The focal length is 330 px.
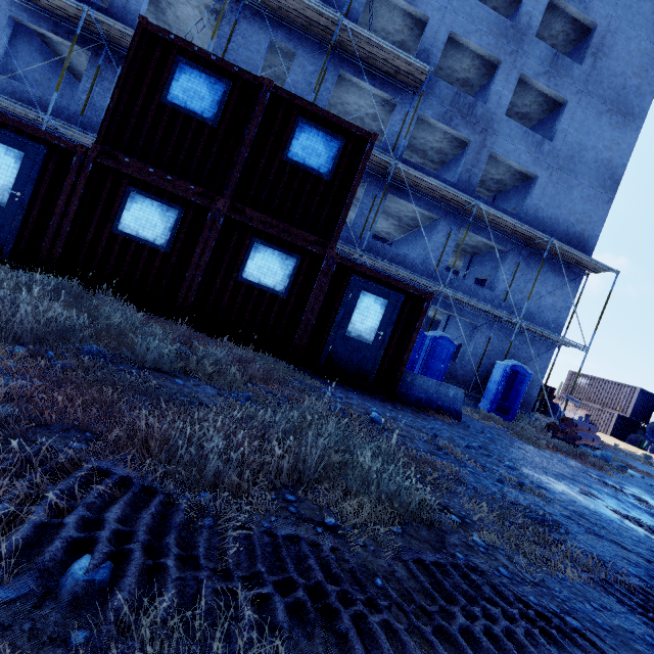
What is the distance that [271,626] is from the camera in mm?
1251

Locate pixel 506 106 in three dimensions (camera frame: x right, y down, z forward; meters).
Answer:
(8.66, -10.64, 15.80)

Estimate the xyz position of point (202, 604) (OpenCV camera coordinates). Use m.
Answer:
(-0.45, 1.01, 1.19)

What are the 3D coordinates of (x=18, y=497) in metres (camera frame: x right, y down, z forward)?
(-1.31, 0.72, 1.39)

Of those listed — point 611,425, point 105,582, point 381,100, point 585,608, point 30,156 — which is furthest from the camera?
point 611,425

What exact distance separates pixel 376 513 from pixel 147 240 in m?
6.32

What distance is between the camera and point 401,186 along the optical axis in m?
15.0

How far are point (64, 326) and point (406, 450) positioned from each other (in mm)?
4137

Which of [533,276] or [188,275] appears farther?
[533,276]

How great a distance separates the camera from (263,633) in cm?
123

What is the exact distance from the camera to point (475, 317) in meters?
16.4

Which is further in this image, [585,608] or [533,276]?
[533,276]

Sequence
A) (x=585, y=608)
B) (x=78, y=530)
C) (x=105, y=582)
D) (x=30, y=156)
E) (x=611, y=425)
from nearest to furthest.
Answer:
(x=105, y=582)
(x=78, y=530)
(x=585, y=608)
(x=30, y=156)
(x=611, y=425)

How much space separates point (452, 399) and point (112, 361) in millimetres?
7432

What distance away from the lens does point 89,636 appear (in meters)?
1.02

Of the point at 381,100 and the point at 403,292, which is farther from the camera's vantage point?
the point at 381,100

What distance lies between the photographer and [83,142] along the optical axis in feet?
42.6

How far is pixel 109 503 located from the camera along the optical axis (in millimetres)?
1567

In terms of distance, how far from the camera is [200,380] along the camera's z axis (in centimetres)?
386

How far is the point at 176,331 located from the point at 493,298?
617 inches

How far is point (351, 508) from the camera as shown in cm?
227

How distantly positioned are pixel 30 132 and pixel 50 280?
10.00ft

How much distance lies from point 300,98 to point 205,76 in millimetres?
1854
